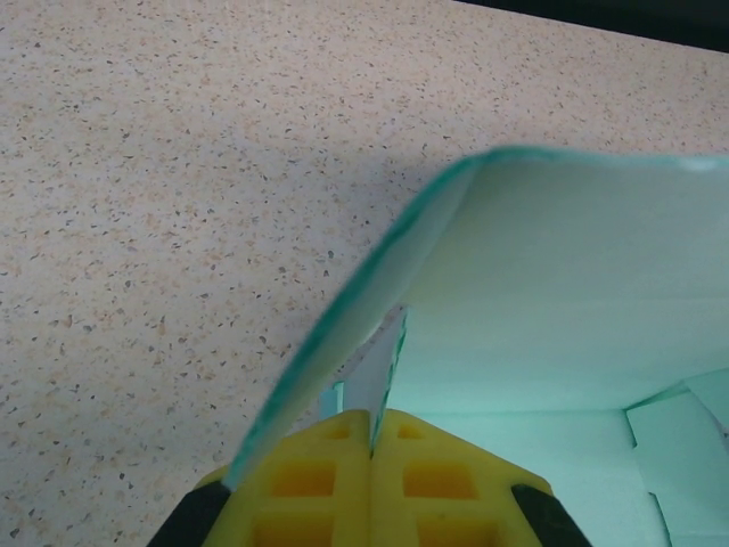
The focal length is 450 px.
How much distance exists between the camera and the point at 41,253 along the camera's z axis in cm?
21.0

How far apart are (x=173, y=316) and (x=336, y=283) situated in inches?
3.11

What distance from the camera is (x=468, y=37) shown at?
1.155 ft

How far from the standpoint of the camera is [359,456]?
70 millimetres

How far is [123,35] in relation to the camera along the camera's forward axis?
0.960 ft

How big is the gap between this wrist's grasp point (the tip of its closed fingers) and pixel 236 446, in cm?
11.2

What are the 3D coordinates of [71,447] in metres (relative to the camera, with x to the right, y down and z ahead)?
(-0.116, 0.069, 0.174)

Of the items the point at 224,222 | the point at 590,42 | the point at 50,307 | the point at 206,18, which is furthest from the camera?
the point at 590,42

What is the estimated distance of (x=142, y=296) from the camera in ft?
0.68

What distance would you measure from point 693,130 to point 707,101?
4.7cm

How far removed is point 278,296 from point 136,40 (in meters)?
0.21

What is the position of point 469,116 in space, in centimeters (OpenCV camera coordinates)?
(7.3, -10.8, 30.5)

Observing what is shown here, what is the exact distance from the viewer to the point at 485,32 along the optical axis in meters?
0.36

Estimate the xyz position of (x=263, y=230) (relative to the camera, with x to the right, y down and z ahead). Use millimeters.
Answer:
(-53, -22, 235)

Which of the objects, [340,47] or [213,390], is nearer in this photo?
[213,390]

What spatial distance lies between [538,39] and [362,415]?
0.39 meters

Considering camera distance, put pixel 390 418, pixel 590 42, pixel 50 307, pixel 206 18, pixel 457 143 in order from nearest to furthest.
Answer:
pixel 390 418
pixel 50 307
pixel 457 143
pixel 206 18
pixel 590 42

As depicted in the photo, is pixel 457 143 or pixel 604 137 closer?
pixel 457 143

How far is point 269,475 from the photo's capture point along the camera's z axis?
67 millimetres

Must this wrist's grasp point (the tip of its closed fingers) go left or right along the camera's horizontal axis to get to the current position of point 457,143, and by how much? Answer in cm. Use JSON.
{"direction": "right", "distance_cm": 6.0}

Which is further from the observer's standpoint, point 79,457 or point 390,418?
point 79,457

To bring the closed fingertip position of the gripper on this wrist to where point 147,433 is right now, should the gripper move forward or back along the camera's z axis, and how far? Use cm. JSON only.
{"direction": "forward", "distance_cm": 8.7}

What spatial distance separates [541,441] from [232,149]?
0.22 meters

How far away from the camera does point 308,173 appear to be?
0.26m

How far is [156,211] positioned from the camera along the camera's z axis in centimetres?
23.1

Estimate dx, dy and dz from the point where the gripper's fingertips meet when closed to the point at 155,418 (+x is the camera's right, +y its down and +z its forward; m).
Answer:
(-0.088, 0.027, 0.090)

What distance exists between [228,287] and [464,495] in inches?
6.77
